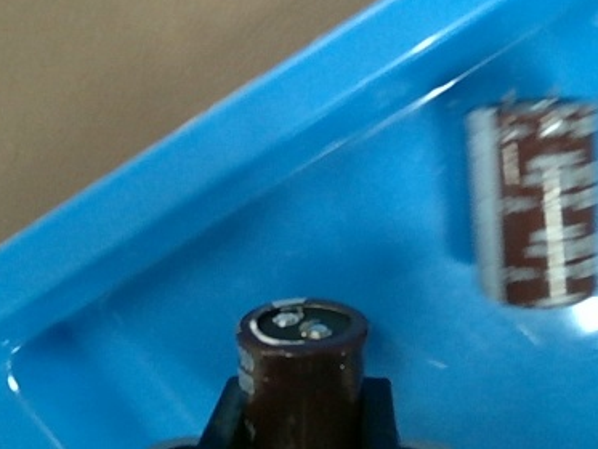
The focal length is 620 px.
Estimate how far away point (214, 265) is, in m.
0.169
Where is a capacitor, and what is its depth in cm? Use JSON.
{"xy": [300, 347], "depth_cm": 13.0}
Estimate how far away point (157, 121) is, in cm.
16.4
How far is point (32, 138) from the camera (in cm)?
16.5
